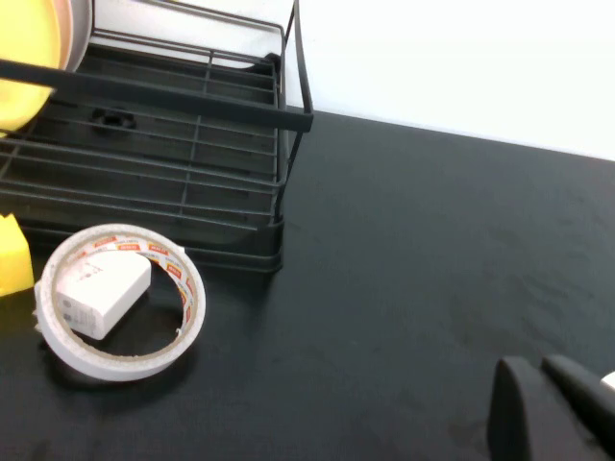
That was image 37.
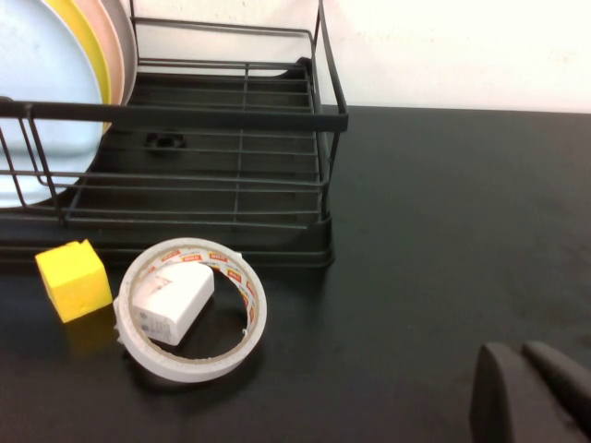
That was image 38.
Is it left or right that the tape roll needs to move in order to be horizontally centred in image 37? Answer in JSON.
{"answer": "right"}
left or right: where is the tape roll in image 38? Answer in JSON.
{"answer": "left"}
